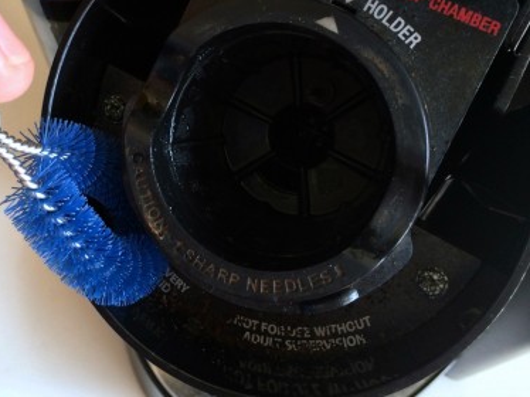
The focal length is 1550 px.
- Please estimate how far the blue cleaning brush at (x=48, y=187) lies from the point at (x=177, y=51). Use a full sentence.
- A string stretched from the blue cleaning brush at (x=48, y=187) to the point at (x=177, y=51) would measure 4.2 cm.
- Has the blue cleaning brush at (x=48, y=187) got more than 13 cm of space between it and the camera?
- Yes.
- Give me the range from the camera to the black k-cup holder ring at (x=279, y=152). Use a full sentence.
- The range from the camera to the black k-cup holder ring at (x=279, y=152) is 32.5 cm.
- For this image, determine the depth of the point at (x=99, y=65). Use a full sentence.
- In this image, the depth of the point at (x=99, y=65) is roughly 33.3 cm.
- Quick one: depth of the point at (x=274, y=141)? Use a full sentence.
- The range from the camera to the point at (x=274, y=141) is 32.6 cm.
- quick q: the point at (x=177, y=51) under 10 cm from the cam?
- No.
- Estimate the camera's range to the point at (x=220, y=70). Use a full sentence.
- From where the picture was taken, the point at (x=220, y=70) is about 31.8 cm away.
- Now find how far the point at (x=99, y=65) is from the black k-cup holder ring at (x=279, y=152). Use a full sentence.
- The point at (x=99, y=65) lies at a distance from the black k-cup holder ring at (x=279, y=152) of about 4.3 cm.
